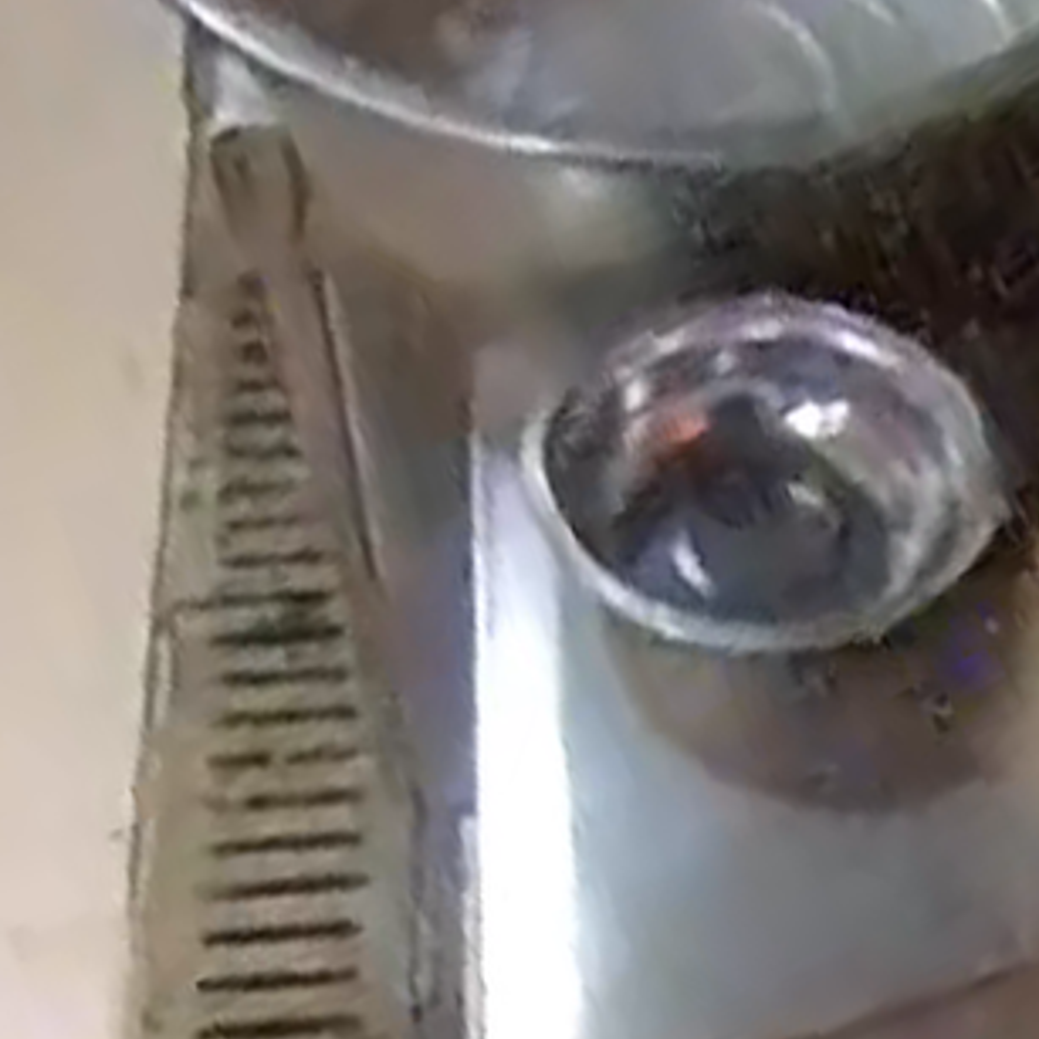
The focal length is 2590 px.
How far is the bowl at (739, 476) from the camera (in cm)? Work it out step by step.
Edge pixels: (527, 476), (1005, 476)
True size ≈ 15.5 cm
Size in pixels = 1005 - 527 = 478 px
Distance = focal length × true size / size in pixels = 2590 × 15.5 / 478 = 84.0 cm
